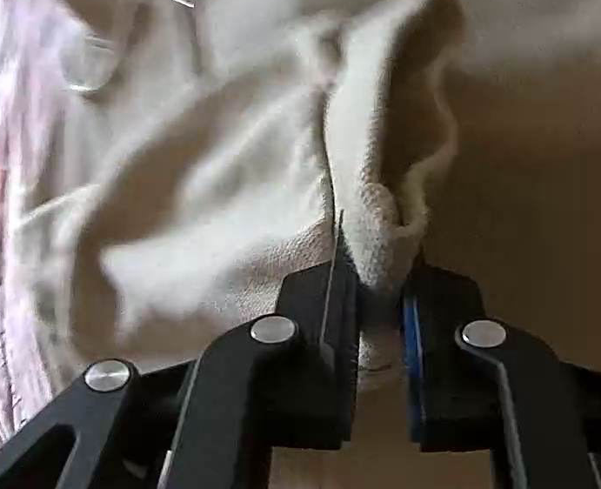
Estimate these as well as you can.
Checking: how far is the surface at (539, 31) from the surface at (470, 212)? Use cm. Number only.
7
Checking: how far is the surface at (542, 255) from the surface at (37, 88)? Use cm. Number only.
50
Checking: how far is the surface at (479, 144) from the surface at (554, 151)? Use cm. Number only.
3
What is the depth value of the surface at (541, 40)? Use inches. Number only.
6
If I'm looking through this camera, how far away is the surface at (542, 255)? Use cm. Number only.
16
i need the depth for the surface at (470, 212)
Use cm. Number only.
18
